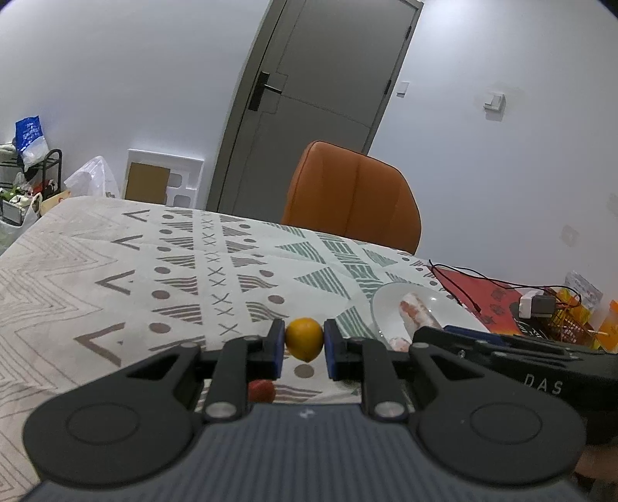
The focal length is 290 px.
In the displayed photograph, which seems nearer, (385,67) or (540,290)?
(540,290)

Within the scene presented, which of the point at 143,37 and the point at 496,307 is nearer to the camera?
the point at 496,307

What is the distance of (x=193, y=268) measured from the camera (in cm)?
31.1

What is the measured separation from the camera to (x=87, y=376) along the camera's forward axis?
0.148m

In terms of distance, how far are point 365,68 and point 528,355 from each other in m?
1.817

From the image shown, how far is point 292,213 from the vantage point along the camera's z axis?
0.659m

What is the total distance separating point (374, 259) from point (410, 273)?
0.247ft

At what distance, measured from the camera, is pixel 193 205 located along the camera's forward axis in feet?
5.114

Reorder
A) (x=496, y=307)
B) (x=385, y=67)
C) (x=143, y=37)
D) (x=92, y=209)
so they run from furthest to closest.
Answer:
(x=385, y=67), (x=143, y=37), (x=496, y=307), (x=92, y=209)

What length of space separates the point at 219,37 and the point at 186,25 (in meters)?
0.209

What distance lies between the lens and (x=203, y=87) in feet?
4.206

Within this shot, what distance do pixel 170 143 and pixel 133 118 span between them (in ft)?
0.914

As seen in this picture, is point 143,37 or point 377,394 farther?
point 143,37

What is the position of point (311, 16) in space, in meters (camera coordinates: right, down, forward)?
(0.030, -1.363, 1.198)

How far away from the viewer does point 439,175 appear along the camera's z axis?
1179 millimetres

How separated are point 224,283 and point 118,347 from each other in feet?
0.468

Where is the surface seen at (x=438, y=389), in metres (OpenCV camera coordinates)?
(0.035, 0.034, 0.064)

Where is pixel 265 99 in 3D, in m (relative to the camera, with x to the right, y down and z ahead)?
(-0.222, -0.877, 1.414)

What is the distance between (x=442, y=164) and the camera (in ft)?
3.823

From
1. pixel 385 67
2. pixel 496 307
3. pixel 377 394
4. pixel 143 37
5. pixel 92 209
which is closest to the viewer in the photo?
pixel 377 394

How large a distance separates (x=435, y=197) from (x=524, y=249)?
521mm

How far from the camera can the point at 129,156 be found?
1.303 m

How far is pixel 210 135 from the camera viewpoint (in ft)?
4.695
